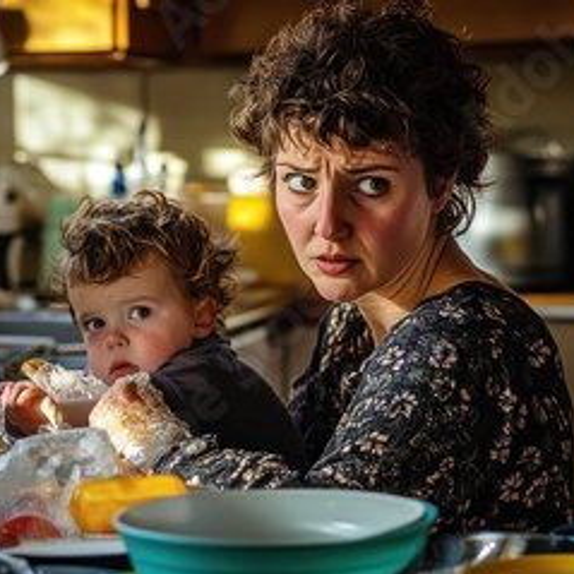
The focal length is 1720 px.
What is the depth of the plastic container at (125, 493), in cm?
164.6
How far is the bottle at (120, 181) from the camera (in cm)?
478.7
